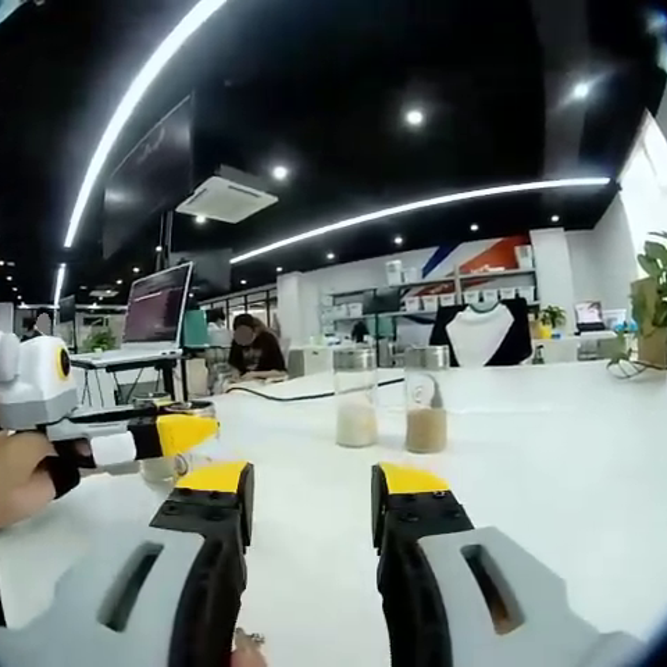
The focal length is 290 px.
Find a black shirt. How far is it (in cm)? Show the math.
Position in the image: (261, 355)
Edge pixels: (255, 337), (258, 370)
Size in the image = √((258 − 255)² + (370 − 337)²) = 33 px
Real size ≈ 27.2 cm
Distance from the camera = focal length × real size / size in the image = 290 × 27.2 / 33 = 239.0 cm
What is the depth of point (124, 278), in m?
5.088
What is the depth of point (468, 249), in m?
4.633
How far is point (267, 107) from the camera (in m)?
2.087
